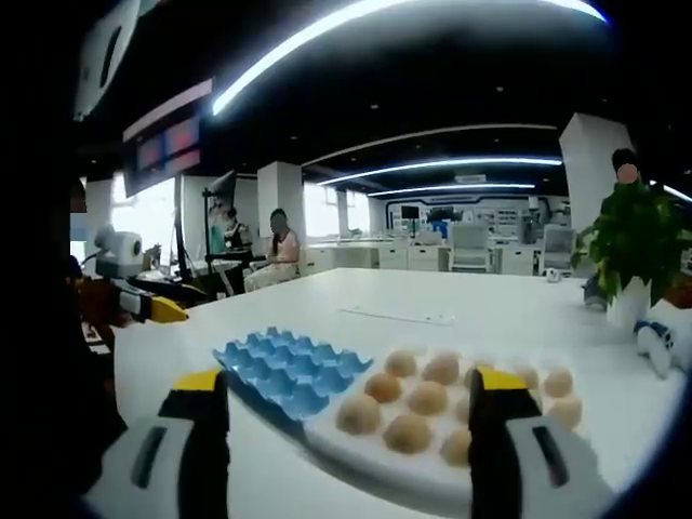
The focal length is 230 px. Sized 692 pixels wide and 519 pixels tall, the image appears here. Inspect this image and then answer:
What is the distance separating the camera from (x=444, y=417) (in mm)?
167

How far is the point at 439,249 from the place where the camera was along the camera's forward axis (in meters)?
2.479

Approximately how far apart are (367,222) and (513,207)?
4.376 metres

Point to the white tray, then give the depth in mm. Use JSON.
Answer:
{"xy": [368, 454], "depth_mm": 145}

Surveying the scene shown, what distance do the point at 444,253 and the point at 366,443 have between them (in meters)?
2.662

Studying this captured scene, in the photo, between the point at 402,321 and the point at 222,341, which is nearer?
the point at 222,341

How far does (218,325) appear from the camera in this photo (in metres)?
0.498

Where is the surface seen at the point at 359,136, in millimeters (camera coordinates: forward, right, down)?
(3658, 194, -2395)

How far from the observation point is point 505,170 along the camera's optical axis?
4679 mm

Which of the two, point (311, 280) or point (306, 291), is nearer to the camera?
point (306, 291)

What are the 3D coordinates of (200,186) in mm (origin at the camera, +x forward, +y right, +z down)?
(3949, -3227, -1770)

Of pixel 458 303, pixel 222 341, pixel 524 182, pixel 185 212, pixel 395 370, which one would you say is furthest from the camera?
pixel 524 182

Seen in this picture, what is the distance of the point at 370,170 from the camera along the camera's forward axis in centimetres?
518.4

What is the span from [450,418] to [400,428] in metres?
0.053

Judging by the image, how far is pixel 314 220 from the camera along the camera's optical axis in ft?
18.886

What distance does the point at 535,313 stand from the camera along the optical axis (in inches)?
16.45

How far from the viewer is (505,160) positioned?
360.8 cm

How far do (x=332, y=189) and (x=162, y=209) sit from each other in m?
4.358
